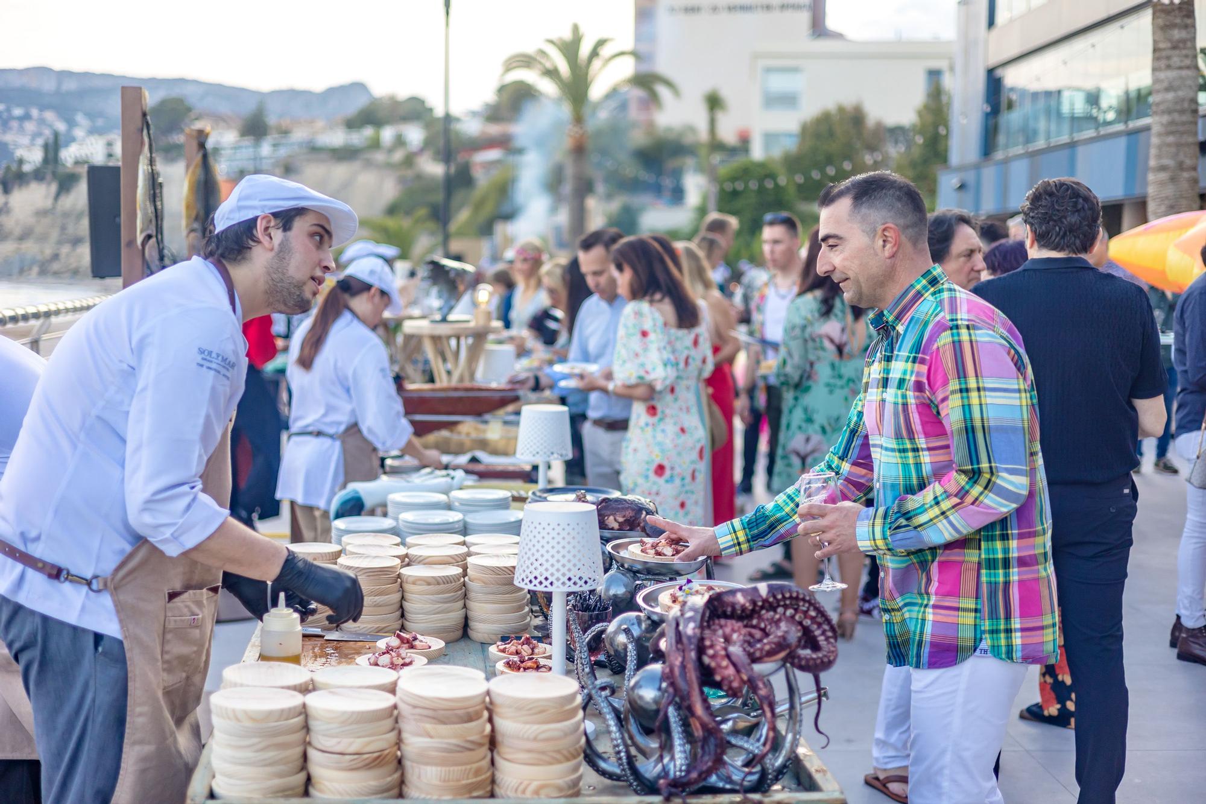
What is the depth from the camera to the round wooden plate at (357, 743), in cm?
181.9
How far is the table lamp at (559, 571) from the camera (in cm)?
213.7
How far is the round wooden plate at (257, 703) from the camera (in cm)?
181.4
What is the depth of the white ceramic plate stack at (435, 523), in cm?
334.0
